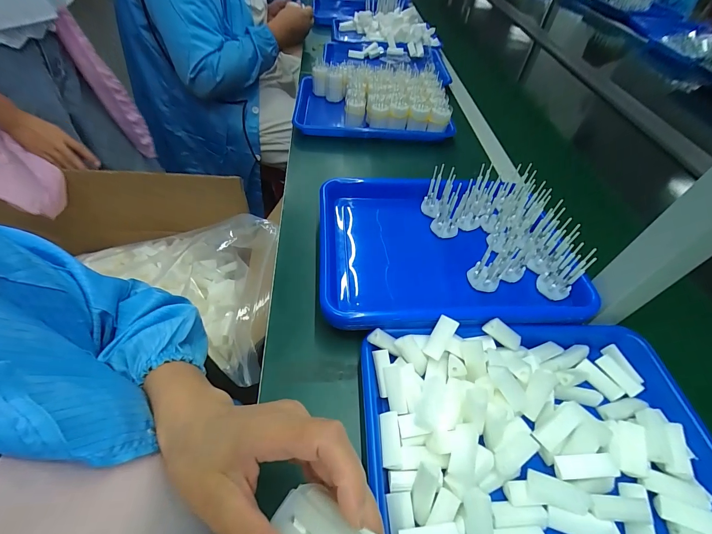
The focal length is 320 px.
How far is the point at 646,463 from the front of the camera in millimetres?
295

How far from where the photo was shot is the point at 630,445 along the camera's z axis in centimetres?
30.4

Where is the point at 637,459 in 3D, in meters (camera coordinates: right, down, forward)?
(0.259, 0.177, 0.297)

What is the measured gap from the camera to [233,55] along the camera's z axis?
883mm

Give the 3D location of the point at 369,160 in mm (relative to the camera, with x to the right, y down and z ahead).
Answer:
(28, -214, 648)

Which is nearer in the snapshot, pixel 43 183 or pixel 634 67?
pixel 43 183

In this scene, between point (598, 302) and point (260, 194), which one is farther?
point (260, 194)

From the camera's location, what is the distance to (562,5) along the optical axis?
1707mm

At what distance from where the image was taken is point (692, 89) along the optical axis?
1075mm

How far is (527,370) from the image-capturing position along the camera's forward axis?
0.320 metres

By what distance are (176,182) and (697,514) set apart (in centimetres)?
84.4

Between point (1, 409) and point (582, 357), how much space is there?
0.477 metres

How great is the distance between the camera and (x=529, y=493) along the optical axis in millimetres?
280

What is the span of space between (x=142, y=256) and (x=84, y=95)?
1.607 ft

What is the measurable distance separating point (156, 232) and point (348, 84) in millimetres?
566

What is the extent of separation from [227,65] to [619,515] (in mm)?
1131

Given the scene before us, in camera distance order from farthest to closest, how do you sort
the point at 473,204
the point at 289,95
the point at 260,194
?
1. the point at 260,194
2. the point at 289,95
3. the point at 473,204

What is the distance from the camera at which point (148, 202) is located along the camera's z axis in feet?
2.296

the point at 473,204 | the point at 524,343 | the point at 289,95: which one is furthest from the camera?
the point at 289,95

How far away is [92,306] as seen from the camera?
0.893 feet

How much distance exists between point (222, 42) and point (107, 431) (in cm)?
96.7

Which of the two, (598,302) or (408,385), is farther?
(598,302)

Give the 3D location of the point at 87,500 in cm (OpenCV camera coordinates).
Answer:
(-14.4, 12.5, 17.3)
